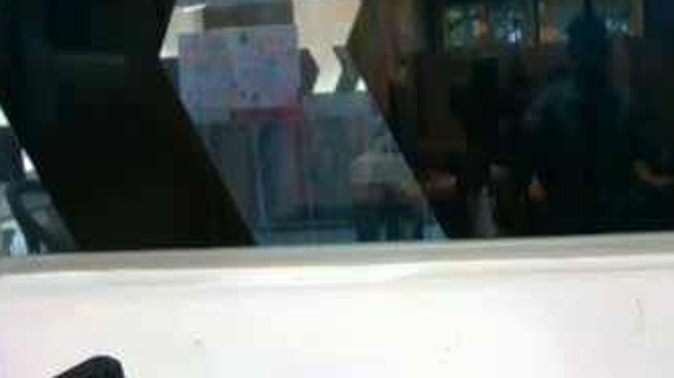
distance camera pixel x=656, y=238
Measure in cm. 65.1
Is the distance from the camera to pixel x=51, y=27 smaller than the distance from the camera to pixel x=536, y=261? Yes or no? no
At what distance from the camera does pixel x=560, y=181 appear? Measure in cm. 67.2
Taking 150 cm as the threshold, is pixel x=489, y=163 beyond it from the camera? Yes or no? no
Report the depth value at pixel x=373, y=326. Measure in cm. 69.7
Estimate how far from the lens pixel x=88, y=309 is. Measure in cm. 76.1
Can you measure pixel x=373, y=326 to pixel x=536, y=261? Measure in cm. 18.2
